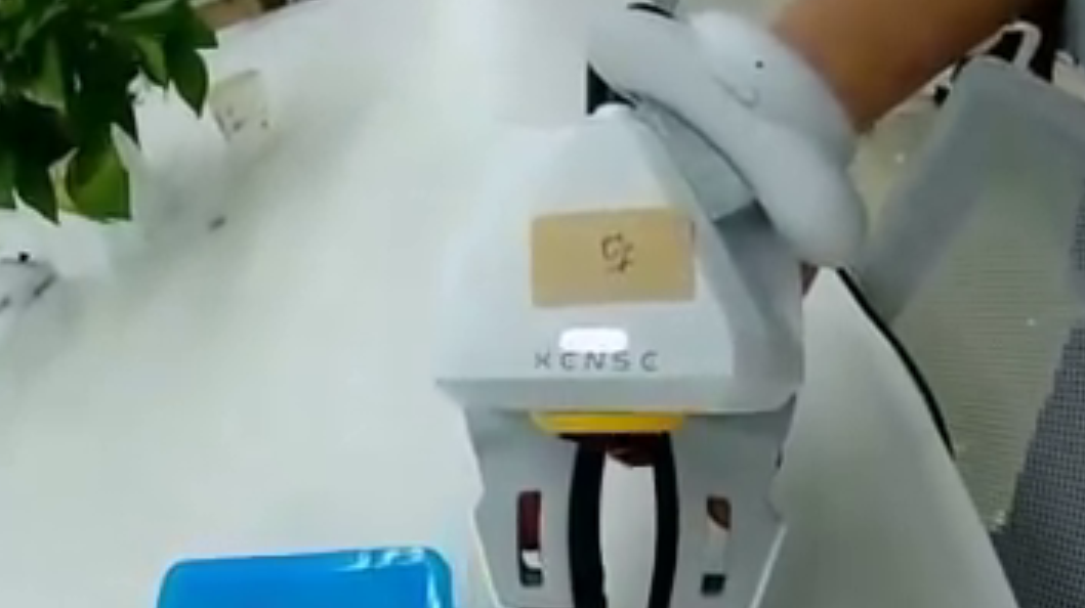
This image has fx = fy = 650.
Measure the tan label for me, longest side.
Answer: 1.0 inches
Estimate depth: the tan label.
Answer: 3.9 inches
